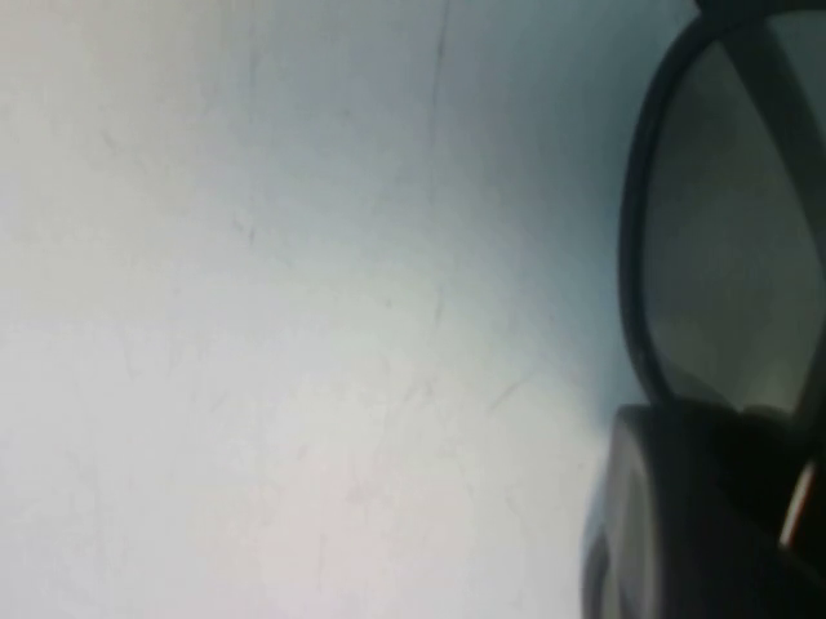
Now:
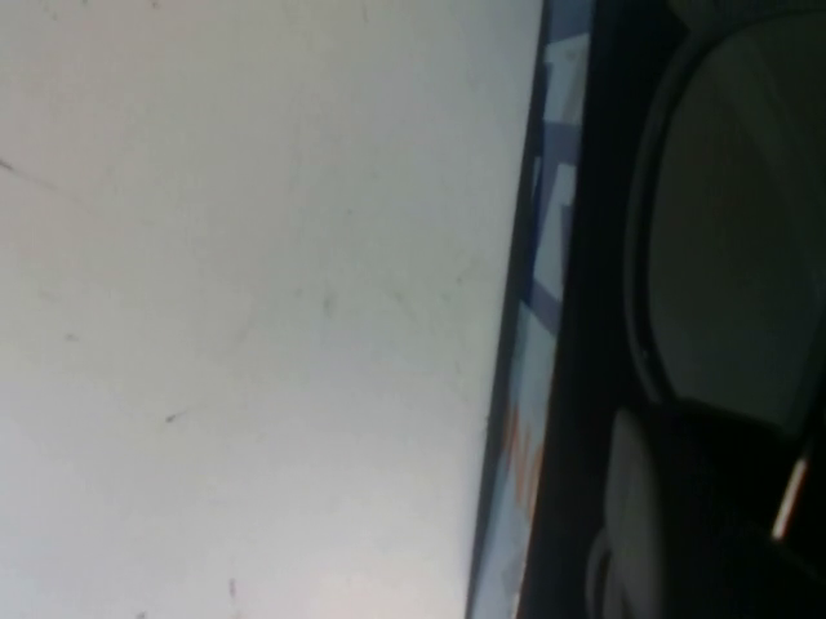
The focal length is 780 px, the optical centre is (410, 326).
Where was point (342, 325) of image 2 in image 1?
out of view
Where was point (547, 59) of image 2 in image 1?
out of view
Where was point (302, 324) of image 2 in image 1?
out of view
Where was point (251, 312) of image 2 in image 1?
out of view
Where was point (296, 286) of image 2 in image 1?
out of view
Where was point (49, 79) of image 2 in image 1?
out of view
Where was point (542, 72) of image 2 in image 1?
out of view
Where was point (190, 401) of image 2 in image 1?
out of view
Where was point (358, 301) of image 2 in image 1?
out of view
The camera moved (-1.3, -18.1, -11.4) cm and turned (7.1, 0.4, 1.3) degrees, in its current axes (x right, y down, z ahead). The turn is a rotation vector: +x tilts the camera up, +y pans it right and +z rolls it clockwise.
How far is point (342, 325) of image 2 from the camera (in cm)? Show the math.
Match in image 1: out of view, so can't triangulate
Depth by eye ≈ 17.1 cm
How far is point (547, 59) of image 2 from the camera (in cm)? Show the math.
Match in image 1: out of view, so can't triangulate
Depth by eye ≈ 15.1 cm
